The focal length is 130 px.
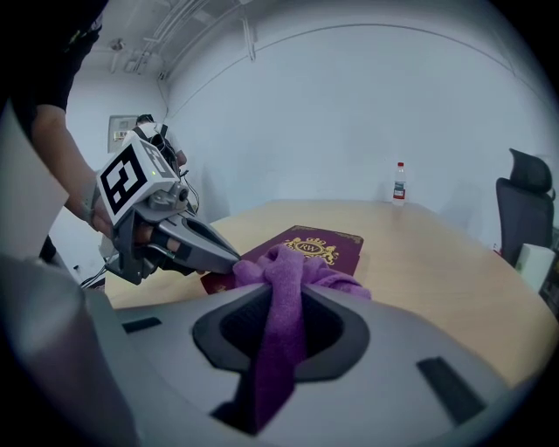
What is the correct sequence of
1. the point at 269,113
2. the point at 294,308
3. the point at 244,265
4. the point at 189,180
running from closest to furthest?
the point at 294,308 < the point at 244,265 < the point at 269,113 < the point at 189,180

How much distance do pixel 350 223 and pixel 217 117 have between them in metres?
1.54

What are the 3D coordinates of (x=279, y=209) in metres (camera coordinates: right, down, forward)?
(-0.024, -0.054, 0.709)

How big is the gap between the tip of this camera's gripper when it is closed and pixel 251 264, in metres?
0.04

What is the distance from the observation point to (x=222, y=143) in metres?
1.13

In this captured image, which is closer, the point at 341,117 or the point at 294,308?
the point at 294,308

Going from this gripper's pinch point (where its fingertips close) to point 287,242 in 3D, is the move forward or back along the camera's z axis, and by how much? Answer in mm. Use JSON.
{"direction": "forward", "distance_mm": 125}

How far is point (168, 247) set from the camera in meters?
0.11

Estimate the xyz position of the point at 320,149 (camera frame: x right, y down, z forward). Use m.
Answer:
(0.249, -0.461, 0.800)

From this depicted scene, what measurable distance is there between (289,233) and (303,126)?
0.86 m

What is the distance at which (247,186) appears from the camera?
1.14 meters

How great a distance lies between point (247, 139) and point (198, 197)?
40.84 inches

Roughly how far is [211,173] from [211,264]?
1471mm

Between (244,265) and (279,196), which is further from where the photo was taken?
(279,196)

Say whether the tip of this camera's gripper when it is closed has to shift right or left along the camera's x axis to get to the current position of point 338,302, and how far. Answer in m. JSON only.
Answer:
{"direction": "right", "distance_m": 0.041}

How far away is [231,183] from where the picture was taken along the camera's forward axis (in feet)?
3.98

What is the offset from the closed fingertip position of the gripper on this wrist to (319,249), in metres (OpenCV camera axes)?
(0.064, -0.005, 0.095)

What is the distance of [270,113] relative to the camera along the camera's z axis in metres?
0.85

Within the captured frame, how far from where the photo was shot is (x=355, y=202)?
738 millimetres

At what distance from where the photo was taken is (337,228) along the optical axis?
39.8 centimetres

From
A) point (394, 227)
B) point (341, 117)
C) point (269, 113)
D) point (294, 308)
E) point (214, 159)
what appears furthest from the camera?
point (214, 159)

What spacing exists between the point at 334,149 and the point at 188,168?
1.79 meters

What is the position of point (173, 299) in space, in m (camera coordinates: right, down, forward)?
(-0.190, 0.138, 0.166)

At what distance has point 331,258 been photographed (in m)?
0.17

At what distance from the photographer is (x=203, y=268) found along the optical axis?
0.428 feet

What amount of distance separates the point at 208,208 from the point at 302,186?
1206mm

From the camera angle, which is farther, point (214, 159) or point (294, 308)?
point (214, 159)
